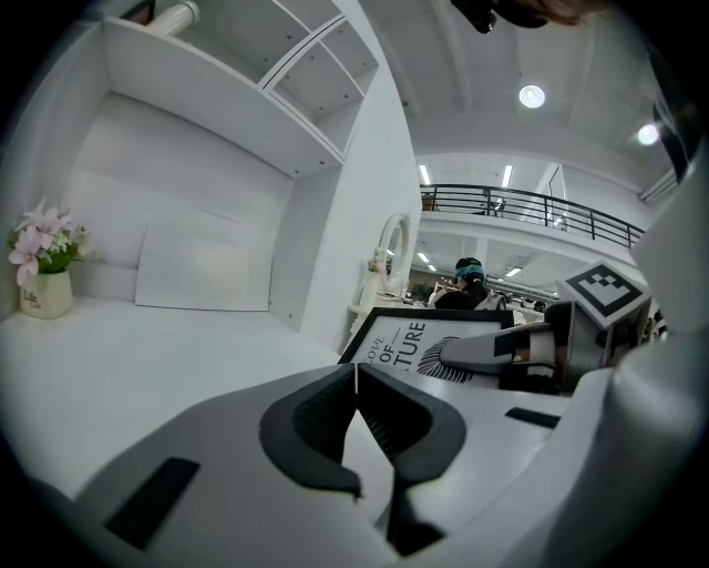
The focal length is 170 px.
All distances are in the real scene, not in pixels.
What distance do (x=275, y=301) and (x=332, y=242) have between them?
40.7cm

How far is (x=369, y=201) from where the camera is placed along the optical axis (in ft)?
3.184

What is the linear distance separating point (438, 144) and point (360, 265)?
4463 mm

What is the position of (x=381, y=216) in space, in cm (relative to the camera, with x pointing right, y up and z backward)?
(19.6, 47.6, -113.9)

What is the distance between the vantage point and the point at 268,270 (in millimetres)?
542

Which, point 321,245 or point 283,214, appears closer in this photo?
point 321,245

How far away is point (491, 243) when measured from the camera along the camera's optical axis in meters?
2.884

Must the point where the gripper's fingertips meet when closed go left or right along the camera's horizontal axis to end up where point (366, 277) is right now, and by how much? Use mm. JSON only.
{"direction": "right", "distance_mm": 68}

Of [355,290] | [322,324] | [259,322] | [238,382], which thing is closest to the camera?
[238,382]

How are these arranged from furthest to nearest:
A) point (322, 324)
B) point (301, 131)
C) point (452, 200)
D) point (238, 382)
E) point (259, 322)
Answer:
point (452, 200), point (322, 324), point (259, 322), point (301, 131), point (238, 382)

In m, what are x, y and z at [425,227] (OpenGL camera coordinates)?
(1.609, 1.246, -3.486)

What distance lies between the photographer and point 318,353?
364 mm

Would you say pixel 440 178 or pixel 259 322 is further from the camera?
pixel 440 178

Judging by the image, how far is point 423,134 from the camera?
3.162 m

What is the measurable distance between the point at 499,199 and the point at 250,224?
4.667 metres

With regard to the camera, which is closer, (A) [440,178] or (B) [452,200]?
(B) [452,200]

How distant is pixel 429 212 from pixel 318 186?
3597 mm

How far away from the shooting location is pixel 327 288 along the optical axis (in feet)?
2.725

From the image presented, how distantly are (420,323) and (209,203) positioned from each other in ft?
1.901

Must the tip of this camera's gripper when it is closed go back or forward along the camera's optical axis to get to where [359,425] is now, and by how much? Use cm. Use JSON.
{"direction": "forward", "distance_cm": 7.0}

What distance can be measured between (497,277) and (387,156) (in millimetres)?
4969

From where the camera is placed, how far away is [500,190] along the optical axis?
8.970 feet

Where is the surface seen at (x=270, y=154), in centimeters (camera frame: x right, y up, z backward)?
(-25.7, 39.8, -41.1)

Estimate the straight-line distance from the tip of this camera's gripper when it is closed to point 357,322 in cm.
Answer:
92.1

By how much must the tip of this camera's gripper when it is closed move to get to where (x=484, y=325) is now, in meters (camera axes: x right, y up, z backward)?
(0.135, 0.007, -0.044)

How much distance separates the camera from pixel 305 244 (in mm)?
463

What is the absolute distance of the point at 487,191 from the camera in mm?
2898
